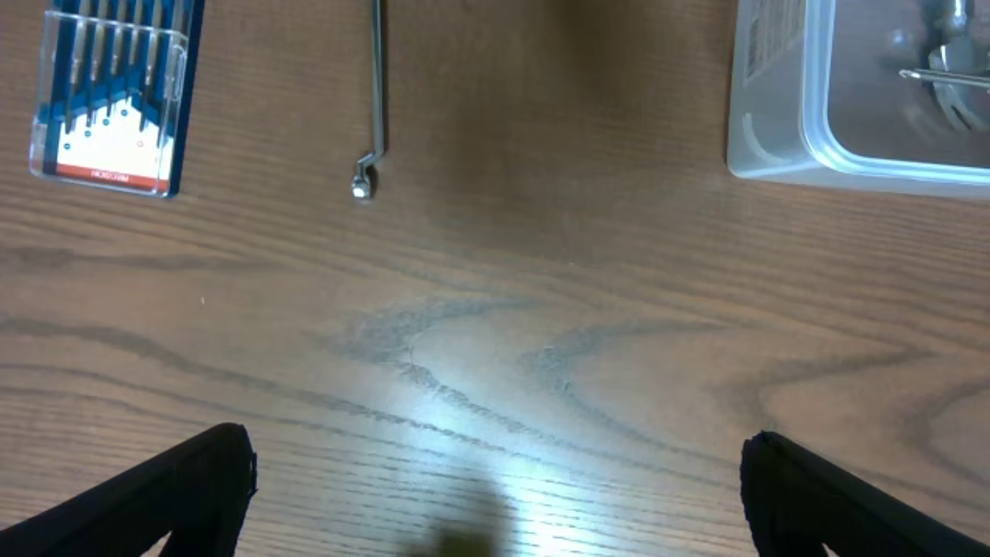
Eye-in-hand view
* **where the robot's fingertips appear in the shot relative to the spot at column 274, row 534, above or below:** above
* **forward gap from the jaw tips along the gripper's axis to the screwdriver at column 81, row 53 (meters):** 0.221
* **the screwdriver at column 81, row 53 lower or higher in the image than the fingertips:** higher
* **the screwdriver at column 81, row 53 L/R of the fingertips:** left
